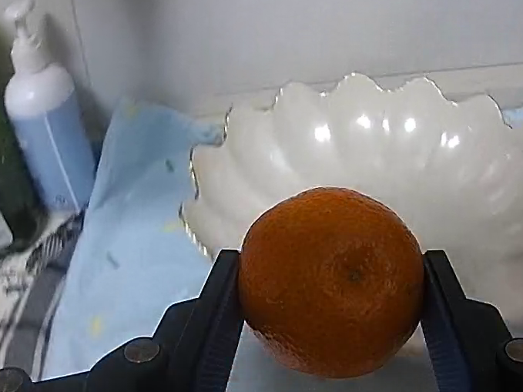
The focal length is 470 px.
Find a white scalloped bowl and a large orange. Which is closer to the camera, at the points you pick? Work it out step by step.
White scalloped bowl: pixel (390, 148), depth ≈ 42.7 cm
Large orange: pixel (332, 279), depth ≈ 9.5 cm
Compare the depths: 9.5 < 42.7
Answer: large orange
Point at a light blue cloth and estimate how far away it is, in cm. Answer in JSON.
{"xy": [136, 273], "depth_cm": 32.2}
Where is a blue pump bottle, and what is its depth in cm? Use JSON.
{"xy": [48, 125], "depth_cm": 31.2}
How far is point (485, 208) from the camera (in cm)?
36.9
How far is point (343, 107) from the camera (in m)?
0.430
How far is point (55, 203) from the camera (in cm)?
35.1
